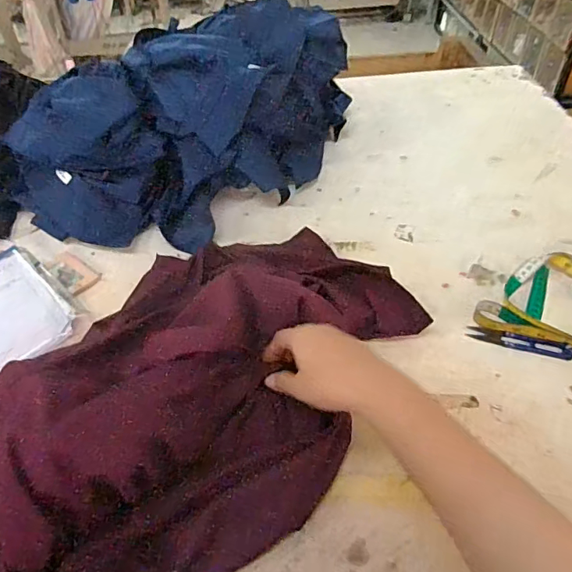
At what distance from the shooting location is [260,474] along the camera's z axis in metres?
0.438

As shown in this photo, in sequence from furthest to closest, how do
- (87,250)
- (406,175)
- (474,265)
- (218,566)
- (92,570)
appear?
(406,175), (87,250), (474,265), (218,566), (92,570)

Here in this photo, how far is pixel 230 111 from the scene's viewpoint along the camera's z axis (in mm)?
787

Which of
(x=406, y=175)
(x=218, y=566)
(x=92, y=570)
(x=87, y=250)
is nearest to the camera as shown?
(x=92, y=570)

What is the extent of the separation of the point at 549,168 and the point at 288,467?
0.694 m

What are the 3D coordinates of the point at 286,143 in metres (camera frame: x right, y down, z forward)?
(-0.003, -0.245, 0.834)

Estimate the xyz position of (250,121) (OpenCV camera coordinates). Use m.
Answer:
(-0.063, -0.273, 0.793)

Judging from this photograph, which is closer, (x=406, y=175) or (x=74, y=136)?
(x=74, y=136)

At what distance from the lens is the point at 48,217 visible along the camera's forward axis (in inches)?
30.12

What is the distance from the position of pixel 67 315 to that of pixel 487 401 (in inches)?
19.96

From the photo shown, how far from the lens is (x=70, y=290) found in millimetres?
658

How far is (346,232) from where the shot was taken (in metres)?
0.746

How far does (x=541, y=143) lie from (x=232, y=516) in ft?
2.738

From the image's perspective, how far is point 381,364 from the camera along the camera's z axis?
0.401 m

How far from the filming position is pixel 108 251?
0.737m

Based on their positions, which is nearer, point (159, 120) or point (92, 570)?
point (92, 570)

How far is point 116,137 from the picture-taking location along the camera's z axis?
2.562ft

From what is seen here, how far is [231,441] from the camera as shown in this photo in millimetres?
434

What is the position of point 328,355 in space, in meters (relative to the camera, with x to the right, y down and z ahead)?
(0.034, 0.057, 0.411)

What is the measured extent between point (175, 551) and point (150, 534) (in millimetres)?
26

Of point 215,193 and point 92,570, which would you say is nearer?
point 92,570

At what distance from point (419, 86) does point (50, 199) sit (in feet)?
2.765

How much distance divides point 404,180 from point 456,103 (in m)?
0.337
